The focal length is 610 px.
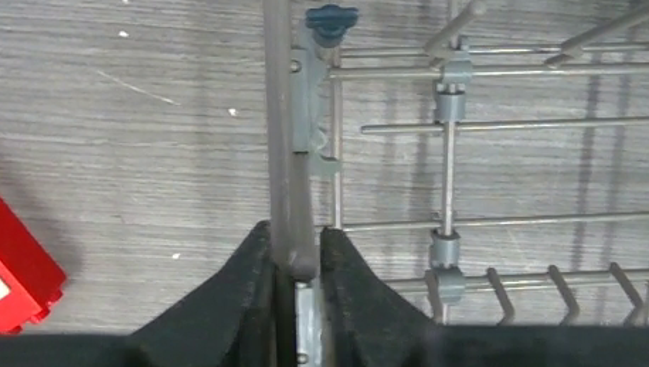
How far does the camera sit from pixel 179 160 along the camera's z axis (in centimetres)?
26.9

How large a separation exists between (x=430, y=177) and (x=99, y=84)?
5.91 inches

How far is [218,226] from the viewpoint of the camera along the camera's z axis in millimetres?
280

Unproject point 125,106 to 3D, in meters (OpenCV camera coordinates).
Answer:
(-0.086, -0.033, 0.261)

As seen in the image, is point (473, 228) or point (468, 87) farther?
point (473, 228)

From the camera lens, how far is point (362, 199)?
0.279 meters

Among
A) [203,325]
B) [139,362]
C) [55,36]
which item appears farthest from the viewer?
[55,36]

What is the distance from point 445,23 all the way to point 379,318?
0.195 metres

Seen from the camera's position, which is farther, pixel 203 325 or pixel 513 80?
pixel 513 80

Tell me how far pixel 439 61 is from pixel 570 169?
79 mm

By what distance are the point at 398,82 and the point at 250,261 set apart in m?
0.168

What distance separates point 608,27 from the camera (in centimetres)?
25.6

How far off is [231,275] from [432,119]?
181 millimetres

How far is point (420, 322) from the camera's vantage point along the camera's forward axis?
88mm

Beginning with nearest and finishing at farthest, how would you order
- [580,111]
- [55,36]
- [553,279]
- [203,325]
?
1. [203,325]
2. [55,36]
3. [580,111]
4. [553,279]

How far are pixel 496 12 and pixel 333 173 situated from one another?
0.097 meters

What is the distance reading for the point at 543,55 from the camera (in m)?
0.264

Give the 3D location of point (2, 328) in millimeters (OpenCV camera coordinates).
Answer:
(-136, 61, 254)

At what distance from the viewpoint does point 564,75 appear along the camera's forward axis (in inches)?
10.50

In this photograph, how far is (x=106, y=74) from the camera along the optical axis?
0.257 metres

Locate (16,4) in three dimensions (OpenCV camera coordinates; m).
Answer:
(-0.128, -0.074, 0.246)

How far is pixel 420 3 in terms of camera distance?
25.4cm
